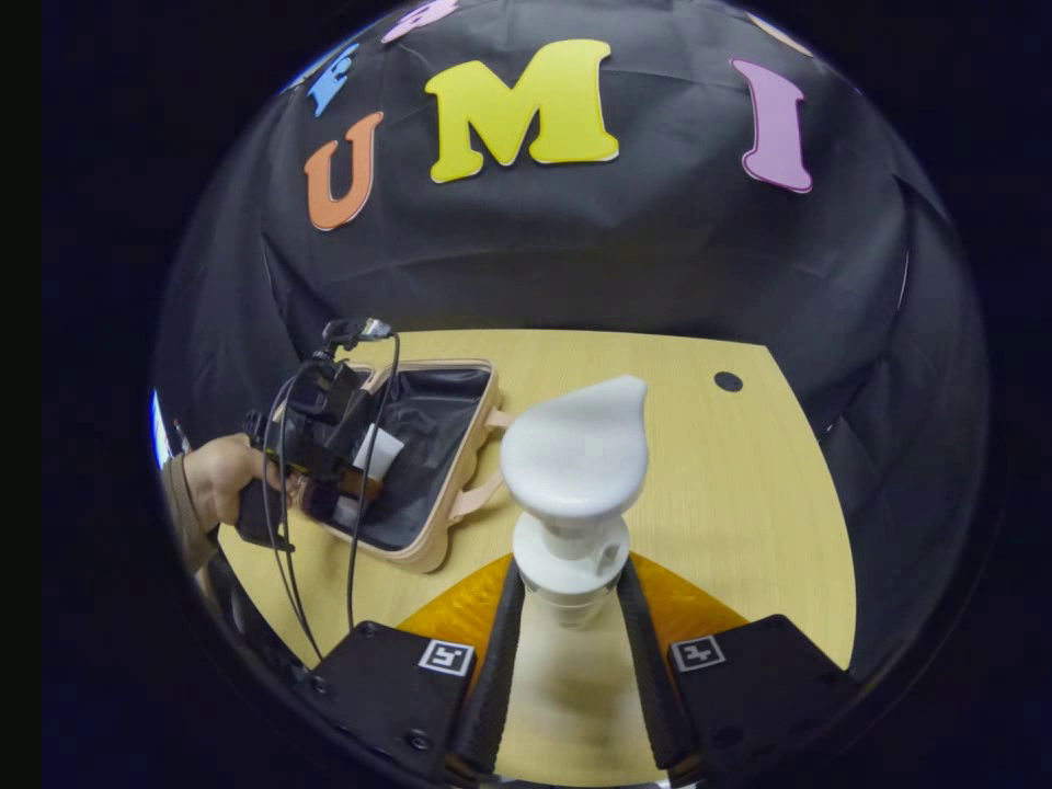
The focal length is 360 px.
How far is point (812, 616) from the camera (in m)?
0.29
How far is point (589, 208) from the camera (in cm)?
54.4
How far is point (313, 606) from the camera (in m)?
0.34
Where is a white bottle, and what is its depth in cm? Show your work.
Location: (574, 458)
Endpoints: (517, 502), (634, 500)
Size in the image = sqrt((634 - 517)**2 + (502 - 500)**2) = 117 px
Actual size ~ 2.7 cm
Distance from the camera = focal length * actual size / size in the image = 360 * 2.7 / 117 = 8.3 cm
